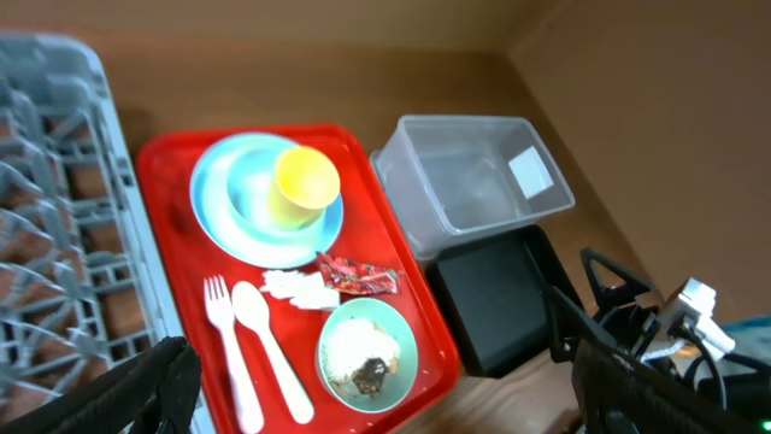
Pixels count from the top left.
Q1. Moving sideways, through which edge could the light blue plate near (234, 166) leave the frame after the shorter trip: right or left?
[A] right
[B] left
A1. [B] left

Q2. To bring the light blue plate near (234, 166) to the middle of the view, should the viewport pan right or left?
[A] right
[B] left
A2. [B] left

